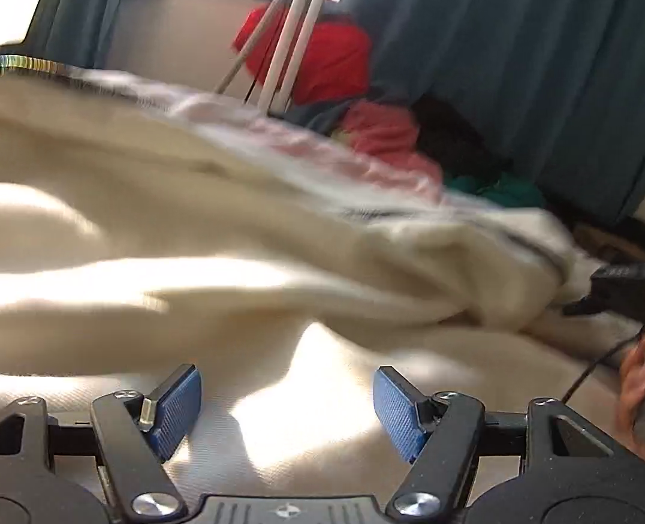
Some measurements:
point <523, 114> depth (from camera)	1.59 m
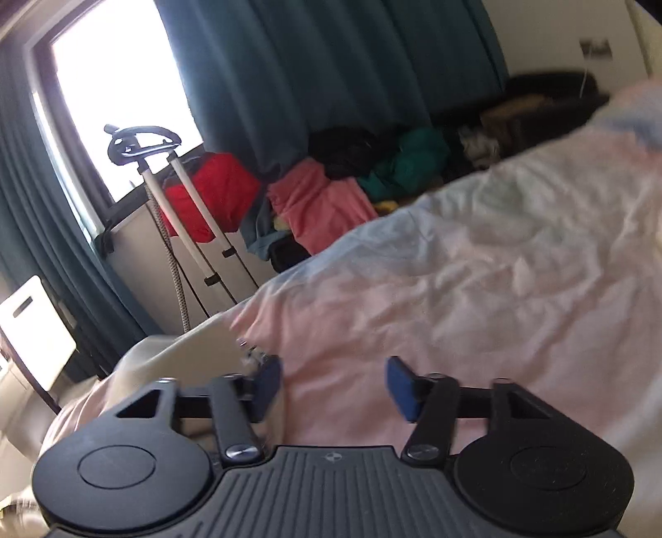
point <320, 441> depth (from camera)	0.20 m
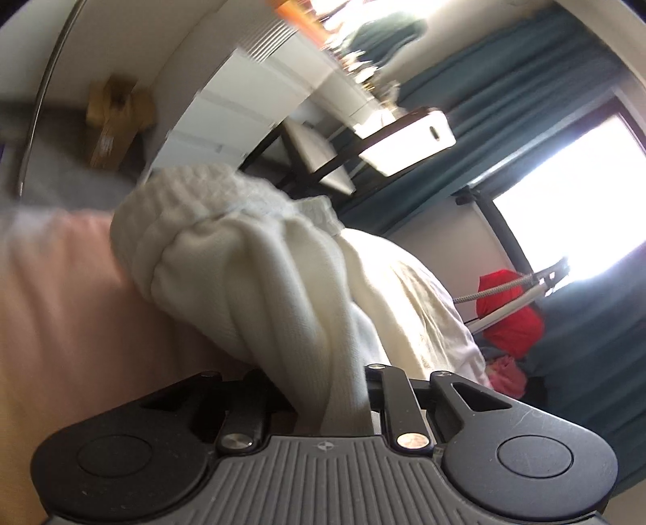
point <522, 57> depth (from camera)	1.25 m
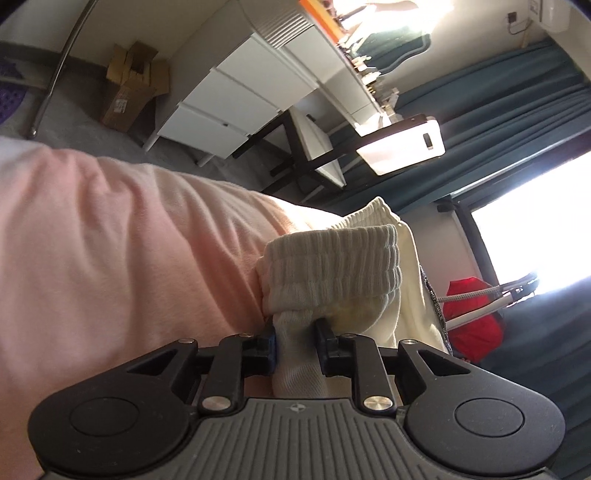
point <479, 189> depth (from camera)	1.55 m
